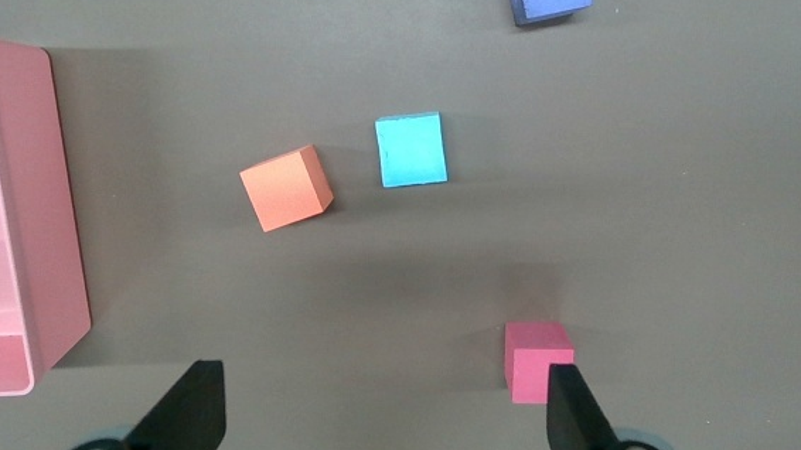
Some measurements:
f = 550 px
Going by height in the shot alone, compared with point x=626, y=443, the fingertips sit higher.
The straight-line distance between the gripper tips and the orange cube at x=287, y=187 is 35.3 cm.
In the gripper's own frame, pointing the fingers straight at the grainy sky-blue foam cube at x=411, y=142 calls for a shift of 0.1 cm left and 5.7 cm up.
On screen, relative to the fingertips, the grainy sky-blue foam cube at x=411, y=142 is higher.
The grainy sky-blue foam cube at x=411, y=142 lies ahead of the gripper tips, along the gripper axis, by 33.3 cm.
